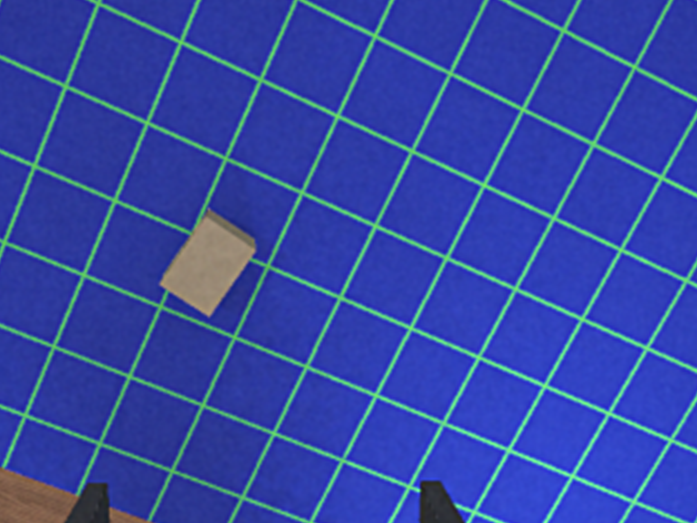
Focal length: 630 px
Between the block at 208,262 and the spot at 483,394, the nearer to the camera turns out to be the block at 208,262.
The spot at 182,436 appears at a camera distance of 389 mm.
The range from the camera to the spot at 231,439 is 395 mm.
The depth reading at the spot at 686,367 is 437 mm.
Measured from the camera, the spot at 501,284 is 401 mm away.
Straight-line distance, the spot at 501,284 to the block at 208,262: 180 mm.
